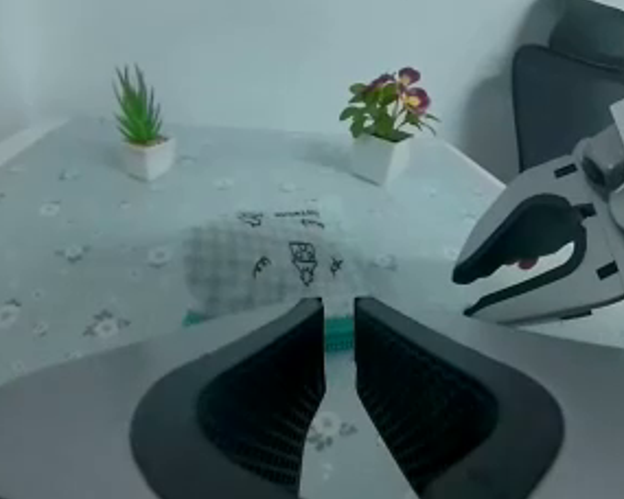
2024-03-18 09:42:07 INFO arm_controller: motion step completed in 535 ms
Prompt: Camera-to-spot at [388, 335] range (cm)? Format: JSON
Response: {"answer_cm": 9.5}

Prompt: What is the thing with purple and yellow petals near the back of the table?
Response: It is a flowering plant, real or artificial, in a white pot.

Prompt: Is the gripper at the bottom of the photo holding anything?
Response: No, nothing can be seen held between its two dark fingers.

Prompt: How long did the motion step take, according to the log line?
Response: 535 ms

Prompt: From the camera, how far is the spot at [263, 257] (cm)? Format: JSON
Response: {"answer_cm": 20.6}

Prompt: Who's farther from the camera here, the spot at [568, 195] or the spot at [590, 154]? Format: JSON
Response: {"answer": "spot at [568, 195]"}

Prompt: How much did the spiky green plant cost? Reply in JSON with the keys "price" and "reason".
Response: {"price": null, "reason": "The photo doesn't show what the plant cost."}

